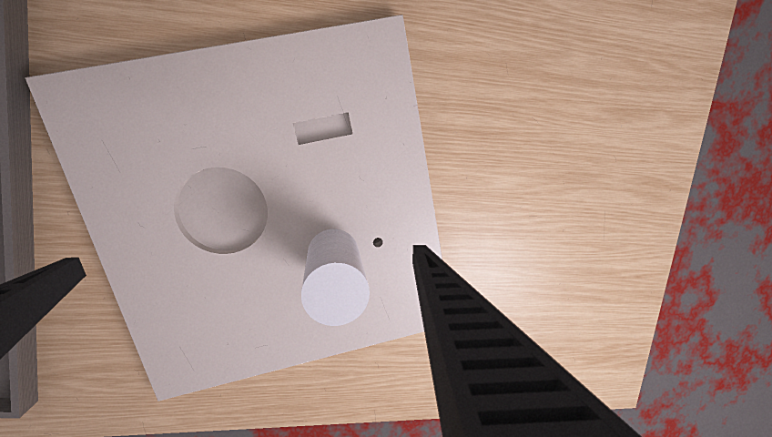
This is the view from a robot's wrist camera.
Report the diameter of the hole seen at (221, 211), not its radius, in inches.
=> 2 inches
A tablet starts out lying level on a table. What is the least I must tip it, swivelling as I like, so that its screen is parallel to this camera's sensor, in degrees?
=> 16 degrees
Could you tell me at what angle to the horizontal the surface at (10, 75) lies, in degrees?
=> 89 degrees
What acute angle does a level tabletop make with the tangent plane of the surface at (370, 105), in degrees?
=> 0 degrees
